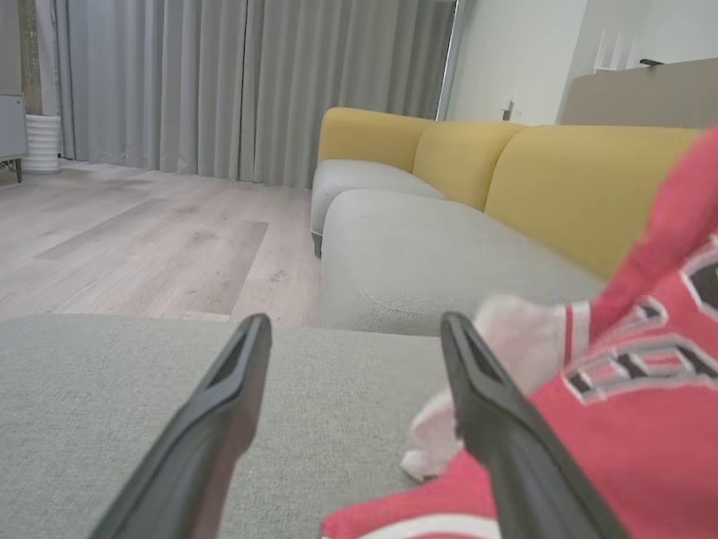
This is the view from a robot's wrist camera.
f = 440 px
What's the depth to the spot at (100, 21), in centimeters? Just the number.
309.7
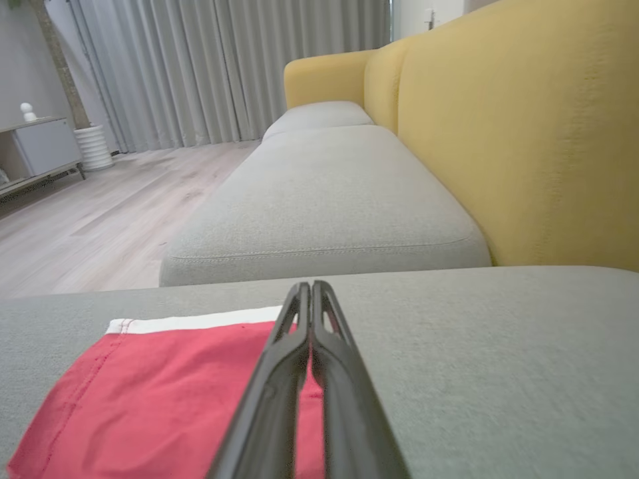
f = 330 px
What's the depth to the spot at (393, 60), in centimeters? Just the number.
144.0
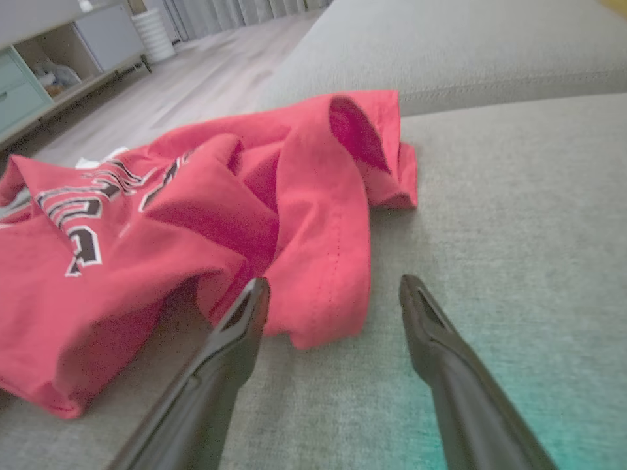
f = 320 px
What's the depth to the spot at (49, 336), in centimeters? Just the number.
15.3
